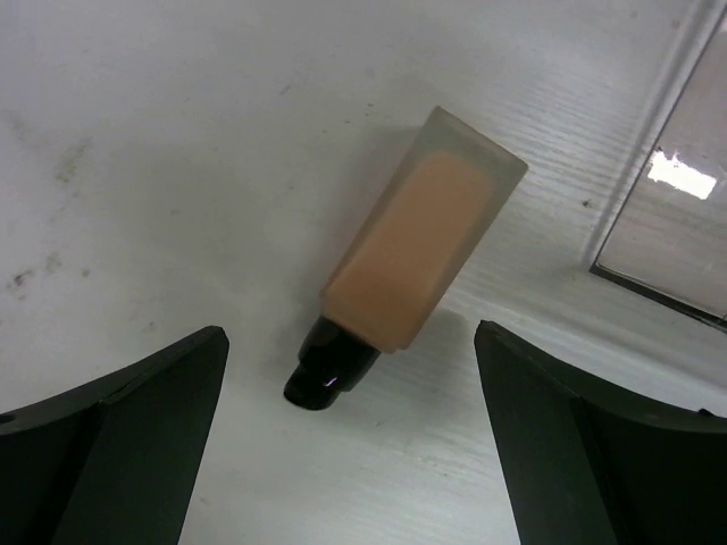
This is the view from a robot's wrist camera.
So how far is the point at (65, 444) from the point at (570, 31)? Give it in centimeters. Tell me briefly. -> Somewhere around 17.4cm.
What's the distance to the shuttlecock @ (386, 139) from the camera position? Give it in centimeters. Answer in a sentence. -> I can't spot any shuttlecock.
